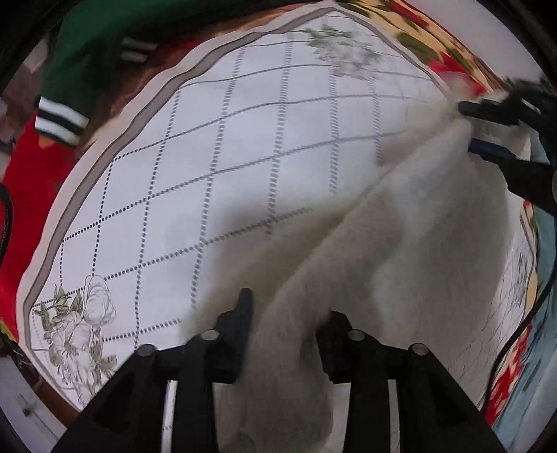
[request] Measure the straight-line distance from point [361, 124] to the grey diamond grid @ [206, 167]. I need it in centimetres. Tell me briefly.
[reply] Straight-line distance, point [361, 124] to the grey diamond grid @ [206, 167]: 17 centimetres.
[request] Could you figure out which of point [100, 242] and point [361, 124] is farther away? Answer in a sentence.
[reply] Depth comparison of point [100, 242] and point [361, 124]: the farther is point [361, 124].
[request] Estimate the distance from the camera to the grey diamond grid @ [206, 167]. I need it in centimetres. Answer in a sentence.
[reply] Measured from the camera, the grey diamond grid @ [206, 167] is 18 centimetres away.
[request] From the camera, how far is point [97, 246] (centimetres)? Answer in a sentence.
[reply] The distance between the lens and point [97, 246] is 15 centimetres.
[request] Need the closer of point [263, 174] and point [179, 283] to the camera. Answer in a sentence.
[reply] In this photo, of point [263, 174] and point [179, 283], the one closer to the camera is point [179, 283].
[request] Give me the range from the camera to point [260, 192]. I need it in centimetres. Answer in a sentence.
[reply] Point [260, 192] has a depth from the camera of 18 centimetres.
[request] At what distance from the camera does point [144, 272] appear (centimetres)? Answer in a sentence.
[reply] Along the camera's viewing axis, point [144, 272] is 15 centimetres out.
